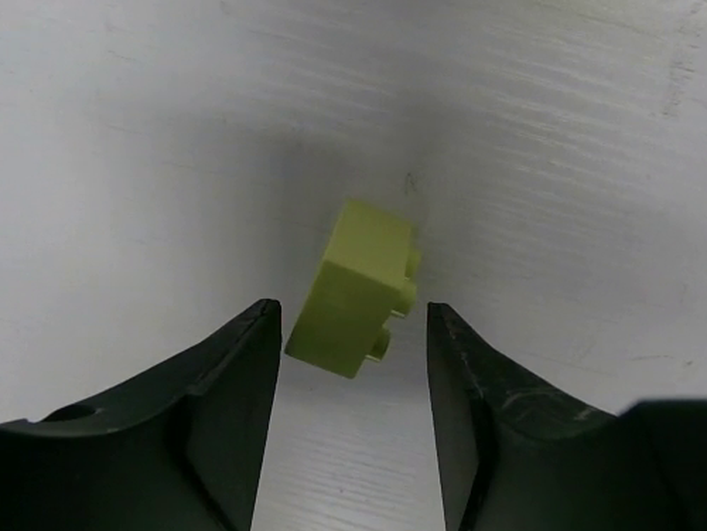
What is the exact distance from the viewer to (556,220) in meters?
0.14

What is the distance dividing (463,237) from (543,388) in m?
0.07

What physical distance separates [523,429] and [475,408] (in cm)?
1.6

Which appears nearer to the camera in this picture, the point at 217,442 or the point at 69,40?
the point at 217,442

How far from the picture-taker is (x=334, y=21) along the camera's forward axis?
12.7 centimetres

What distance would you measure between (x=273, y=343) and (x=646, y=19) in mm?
114

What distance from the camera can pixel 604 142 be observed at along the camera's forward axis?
0.427 ft

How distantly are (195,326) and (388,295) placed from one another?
0.272 feet

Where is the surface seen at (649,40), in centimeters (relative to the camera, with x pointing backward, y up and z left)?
(-11.7, 4.9, -6.5)

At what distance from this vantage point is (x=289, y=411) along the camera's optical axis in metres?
0.20

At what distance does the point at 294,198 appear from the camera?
153mm

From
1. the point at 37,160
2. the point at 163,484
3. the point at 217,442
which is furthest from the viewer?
the point at 37,160

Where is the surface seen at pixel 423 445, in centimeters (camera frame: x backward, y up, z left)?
(-19.5, -6.3, -2.5)

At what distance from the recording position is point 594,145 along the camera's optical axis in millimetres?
131

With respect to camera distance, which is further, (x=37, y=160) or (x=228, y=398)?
(x=37, y=160)

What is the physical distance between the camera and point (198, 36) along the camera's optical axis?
134 millimetres

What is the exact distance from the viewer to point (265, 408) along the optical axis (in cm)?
13.4

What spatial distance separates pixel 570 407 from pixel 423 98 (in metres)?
0.08

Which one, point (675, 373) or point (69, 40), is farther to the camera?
point (675, 373)

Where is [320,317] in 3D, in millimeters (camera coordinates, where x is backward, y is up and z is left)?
(-134, -12, 8)

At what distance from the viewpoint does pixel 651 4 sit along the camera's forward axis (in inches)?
4.46

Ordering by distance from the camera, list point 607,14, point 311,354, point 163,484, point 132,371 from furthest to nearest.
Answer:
1. point 132,371
2. point 311,354
3. point 607,14
4. point 163,484

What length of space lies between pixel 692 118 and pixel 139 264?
0.16 meters
